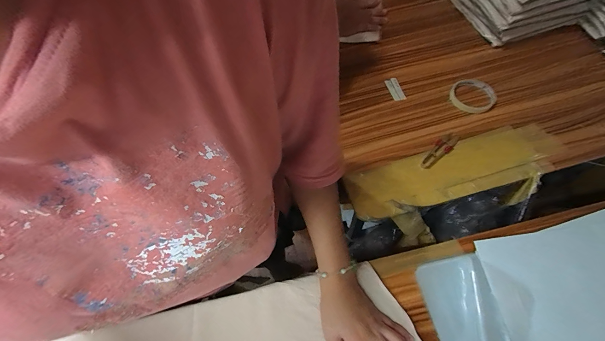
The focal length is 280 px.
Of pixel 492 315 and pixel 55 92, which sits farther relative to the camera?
pixel 492 315

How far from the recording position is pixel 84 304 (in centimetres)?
20.3

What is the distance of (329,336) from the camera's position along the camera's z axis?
1.175 ft

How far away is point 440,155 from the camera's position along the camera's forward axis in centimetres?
51.3

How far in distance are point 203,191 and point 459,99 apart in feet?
1.869

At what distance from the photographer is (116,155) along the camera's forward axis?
16.0cm

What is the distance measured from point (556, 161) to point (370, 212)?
350 millimetres

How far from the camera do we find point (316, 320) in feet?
1.303

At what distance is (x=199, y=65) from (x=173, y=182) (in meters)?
0.081

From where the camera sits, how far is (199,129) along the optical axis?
177 millimetres

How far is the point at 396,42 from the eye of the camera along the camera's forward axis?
667mm

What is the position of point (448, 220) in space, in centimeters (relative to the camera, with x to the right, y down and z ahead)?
(28.3, 9.7, 53.8)

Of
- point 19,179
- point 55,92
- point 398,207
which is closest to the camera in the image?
point 55,92

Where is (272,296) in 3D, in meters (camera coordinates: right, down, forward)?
(-0.046, 0.191, 0.419)

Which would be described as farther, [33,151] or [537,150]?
[537,150]

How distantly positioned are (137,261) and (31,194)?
0.088 metres

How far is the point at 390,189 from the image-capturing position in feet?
1.619

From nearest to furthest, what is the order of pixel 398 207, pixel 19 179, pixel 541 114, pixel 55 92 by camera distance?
1. pixel 55 92
2. pixel 19 179
3. pixel 398 207
4. pixel 541 114

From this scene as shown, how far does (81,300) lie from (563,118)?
0.798 m

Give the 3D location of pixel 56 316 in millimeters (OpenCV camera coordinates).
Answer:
(-171, 101, 192)

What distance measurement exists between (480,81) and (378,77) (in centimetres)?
21.6

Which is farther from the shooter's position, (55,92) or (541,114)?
(541,114)

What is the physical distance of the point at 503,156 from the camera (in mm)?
518
